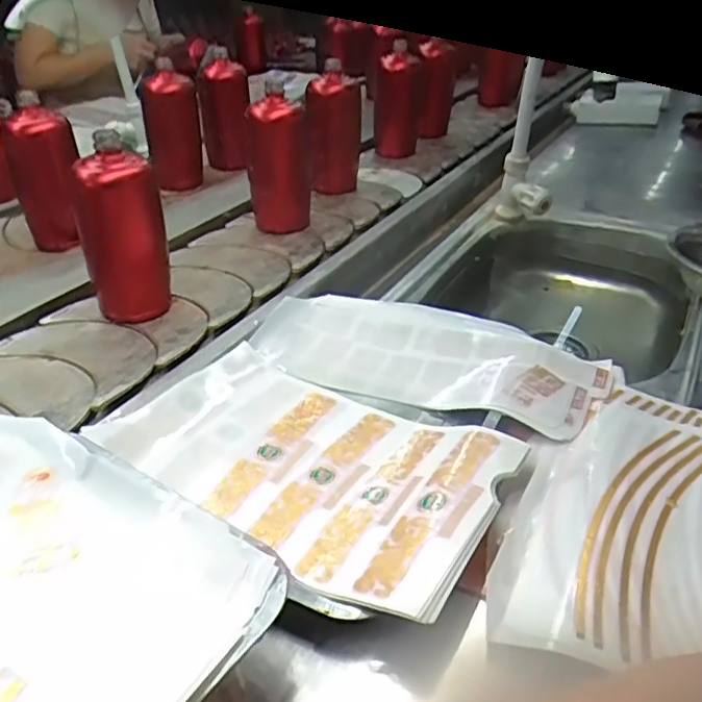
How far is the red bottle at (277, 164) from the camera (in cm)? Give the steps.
Edge pixels: (270, 77), (284, 234)
Actual size: about 21.8 cm
Size in pixels = sqrt((284 - 270)^2 + (234 - 77)^2) = 158 px
Focal length: about 640 px
Distance = focal length * actual size / size in pixels = 640 * 21.8 / 158 = 88.3 cm
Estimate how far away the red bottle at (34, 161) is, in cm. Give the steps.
Edge pixels: (27, 91), (65, 251)
Actual size: about 21.3 cm
Size in pixels = sqrt((65 - 27)^2 + (251 - 91)^2) = 164 px
Distance = focal length * actual size / size in pixels = 640 * 21.3 / 164 = 83.1 cm
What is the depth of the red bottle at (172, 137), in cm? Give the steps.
Edge pixels: (165, 68), (180, 191)
Actual size: about 20.6 cm
Size in pixels = sqrt((180 - 165)^2 + (191 - 68)^2) = 124 px
Distance = focal length * actual size / size in pixels = 640 * 20.6 / 124 = 106.3 cm
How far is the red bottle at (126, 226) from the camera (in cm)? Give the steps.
Edge pixels: (105, 129), (137, 322)
Actual size: about 20.5 cm
Size in pixels = sqrt((137 - 105)^2 + (322 - 129)^2) = 196 px
Distance = focal length * actual size / size in pixels = 640 * 20.5 / 196 = 66.9 cm
